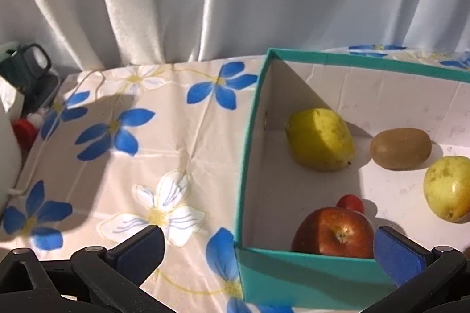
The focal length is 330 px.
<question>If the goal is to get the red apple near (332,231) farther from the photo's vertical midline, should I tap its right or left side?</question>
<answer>Left.</answer>
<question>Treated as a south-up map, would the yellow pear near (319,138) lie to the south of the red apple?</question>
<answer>Yes.</answer>
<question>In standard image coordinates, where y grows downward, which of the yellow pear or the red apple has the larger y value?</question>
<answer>The red apple.</answer>
